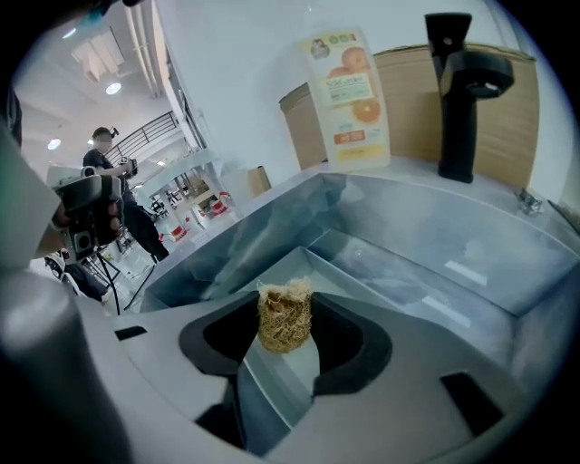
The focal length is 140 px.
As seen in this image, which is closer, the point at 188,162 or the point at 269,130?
the point at 269,130

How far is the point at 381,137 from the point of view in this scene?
0.471 feet

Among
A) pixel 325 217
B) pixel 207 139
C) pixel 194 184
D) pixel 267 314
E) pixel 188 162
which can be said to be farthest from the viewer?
pixel 194 184

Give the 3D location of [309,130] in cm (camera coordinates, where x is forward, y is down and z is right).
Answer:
(35.9, -29.1, 6.4)

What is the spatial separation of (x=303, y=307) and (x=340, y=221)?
0.218 m

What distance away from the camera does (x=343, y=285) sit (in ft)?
0.582

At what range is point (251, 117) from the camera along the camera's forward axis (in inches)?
21.69

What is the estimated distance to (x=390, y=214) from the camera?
0.169 meters

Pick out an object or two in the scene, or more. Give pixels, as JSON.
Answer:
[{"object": "bottle", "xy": [351, 95]}]

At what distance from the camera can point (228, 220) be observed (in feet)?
0.623

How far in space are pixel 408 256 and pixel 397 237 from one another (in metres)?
0.038

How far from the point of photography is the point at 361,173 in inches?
6.95

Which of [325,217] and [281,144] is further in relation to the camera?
[281,144]

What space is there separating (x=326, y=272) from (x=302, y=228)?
91mm

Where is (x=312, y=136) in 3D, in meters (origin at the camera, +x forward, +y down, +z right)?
(0.363, -0.274, 0.072)

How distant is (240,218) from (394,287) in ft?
0.799

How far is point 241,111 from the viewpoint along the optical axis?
1.912 feet

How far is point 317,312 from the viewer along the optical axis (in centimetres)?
8.1
